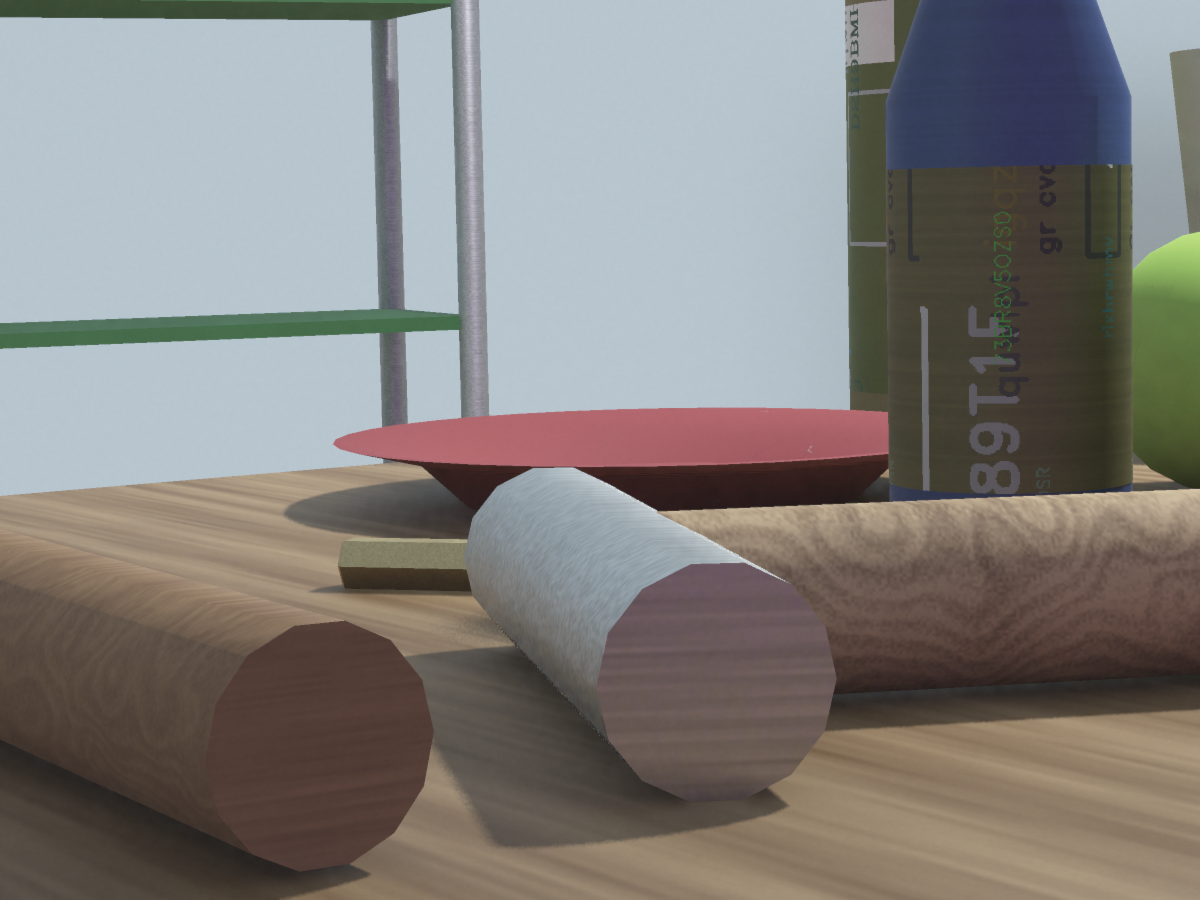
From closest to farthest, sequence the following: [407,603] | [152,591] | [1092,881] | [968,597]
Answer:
[1092,881], [152,591], [968,597], [407,603]

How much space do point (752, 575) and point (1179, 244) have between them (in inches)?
11.84

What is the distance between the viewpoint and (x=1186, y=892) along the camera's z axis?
0.25 metres

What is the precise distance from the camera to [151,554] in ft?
1.69

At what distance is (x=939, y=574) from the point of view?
0.34 metres

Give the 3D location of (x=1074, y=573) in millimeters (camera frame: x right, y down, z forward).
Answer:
(61, 16, 346)

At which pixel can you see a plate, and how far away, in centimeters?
(653, 447), 63.6 centimeters

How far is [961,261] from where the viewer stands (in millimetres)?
453

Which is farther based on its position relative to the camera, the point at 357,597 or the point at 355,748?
the point at 357,597

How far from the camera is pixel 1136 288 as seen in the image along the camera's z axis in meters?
0.57

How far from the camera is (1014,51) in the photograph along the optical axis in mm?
450

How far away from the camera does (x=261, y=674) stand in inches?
10.23

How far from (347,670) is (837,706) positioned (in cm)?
10.1

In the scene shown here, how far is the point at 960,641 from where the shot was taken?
0.34 meters

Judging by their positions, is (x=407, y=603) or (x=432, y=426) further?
(x=432, y=426)

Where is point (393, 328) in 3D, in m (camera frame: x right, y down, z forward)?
(-0.134, -0.079, 1.746)

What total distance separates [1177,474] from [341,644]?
1.109 ft

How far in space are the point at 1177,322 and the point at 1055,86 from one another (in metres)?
0.12
